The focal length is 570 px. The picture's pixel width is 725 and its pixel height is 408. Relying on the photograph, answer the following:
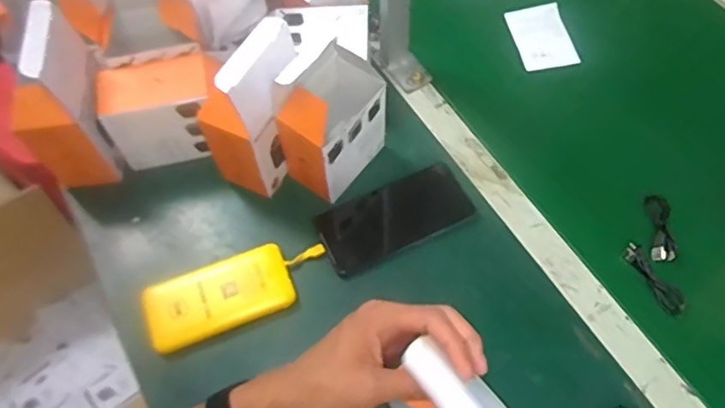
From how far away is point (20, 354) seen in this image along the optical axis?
114.8cm

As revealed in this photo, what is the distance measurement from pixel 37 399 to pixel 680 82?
4.022 feet

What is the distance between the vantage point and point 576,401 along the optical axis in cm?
51.8

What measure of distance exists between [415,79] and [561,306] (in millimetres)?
310

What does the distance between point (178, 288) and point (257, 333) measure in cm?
8.8

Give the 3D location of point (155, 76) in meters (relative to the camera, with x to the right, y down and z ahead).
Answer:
(-0.208, -0.128, 0.578)

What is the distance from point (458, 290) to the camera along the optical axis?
571 millimetres

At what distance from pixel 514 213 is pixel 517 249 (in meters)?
0.042

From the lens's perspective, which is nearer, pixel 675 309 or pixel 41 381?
pixel 675 309

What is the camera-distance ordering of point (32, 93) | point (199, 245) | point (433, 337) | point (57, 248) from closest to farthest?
point (433, 337) → point (32, 93) → point (199, 245) → point (57, 248)

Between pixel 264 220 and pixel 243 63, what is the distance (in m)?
0.181

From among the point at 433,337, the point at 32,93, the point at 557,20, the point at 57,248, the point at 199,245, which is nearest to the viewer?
the point at 433,337

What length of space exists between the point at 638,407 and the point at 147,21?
621mm

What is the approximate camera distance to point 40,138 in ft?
1.780

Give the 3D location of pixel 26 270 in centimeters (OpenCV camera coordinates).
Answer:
(-64.9, 12.8, 110.8)

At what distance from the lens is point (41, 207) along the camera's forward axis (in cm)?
104.7

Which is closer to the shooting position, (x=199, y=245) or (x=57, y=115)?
(x=57, y=115)

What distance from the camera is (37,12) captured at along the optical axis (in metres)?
0.507

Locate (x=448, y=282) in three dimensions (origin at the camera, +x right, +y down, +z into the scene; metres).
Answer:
(0.086, 0.078, 0.571)

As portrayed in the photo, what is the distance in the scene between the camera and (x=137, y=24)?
0.628m

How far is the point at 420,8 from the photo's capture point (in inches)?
30.90

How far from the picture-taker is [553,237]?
0.594m

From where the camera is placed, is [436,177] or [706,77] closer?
[436,177]
